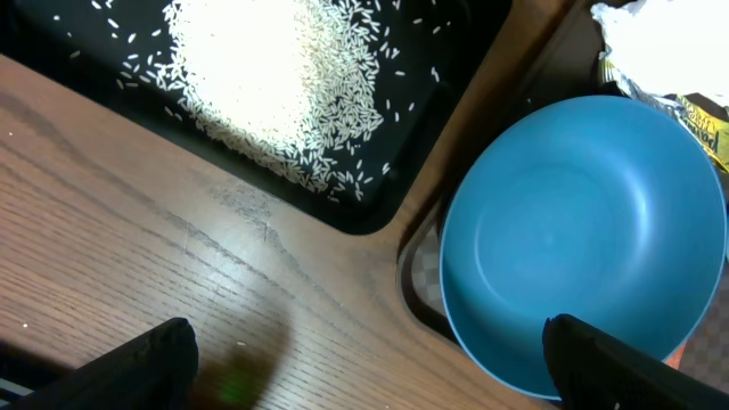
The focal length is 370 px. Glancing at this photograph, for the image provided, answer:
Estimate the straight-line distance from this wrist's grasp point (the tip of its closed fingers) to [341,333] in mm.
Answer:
192

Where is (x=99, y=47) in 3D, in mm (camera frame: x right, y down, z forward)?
(-166, -99, 227)

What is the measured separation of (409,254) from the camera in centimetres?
26.9

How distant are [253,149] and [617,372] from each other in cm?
22.8

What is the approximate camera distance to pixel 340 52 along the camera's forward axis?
24.6 cm

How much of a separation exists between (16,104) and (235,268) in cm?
16.8

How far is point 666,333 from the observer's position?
0.862 feet

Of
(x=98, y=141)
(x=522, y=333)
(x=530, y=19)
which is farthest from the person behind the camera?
(x=522, y=333)

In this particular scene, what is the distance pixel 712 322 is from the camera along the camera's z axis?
1.024 feet

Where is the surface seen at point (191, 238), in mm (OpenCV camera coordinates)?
(-121, 22, 253)

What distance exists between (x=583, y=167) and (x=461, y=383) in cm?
19.2

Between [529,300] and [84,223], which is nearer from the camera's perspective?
[84,223]

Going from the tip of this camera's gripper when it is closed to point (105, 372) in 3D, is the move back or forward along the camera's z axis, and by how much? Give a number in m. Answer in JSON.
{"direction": "back", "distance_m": 0.030}

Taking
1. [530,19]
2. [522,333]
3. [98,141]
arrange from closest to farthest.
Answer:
[98,141], [530,19], [522,333]

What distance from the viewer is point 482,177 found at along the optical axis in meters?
0.256

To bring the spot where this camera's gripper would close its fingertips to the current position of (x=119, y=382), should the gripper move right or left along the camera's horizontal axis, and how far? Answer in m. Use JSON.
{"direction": "left", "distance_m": 0.045}

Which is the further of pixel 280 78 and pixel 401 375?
pixel 401 375

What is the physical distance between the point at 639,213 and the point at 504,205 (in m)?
0.109

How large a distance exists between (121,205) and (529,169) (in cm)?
28.5

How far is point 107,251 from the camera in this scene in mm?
248

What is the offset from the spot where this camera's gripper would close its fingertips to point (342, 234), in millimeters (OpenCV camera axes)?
(-17, -14, 170)

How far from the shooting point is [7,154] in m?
0.232

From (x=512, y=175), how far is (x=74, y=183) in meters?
0.298

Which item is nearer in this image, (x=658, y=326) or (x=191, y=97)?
(x=191, y=97)

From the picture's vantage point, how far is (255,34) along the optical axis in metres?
0.238

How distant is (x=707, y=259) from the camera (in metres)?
0.255

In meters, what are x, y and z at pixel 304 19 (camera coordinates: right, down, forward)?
(-0.041, -0.122, 0.240)
